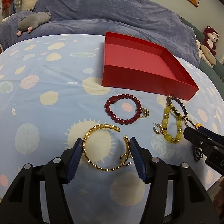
> How much distance lies between the point at (19, 120) and the point at (92, 77), point to point? Answer in metres. No need to be exact.
0.16 metres
> Estimate the camera's range to the point at (19, 120). Answer in metres. No need to be exact.
0.12 metres
> The point at (87, 96) and the point at (47, 151): which one is nearer to the camera?
the point at (47, 151)
> Quick one: depth of the point at (74, 138)? Answer in metres. No need to be exact.
0.13 metres
> How far does the point at (87, 96) sit from the point at (47, 151)? Answer in metres. No need to be exact.
0.11 metres
> i need the depth for the point at (116, 77)
Answer in metres. No need to be exact.
0.18 metres
> So how far is the point at (74, 138) from the point at (116, 77)? Answer in metres. No need to be exact.
0.12 metres
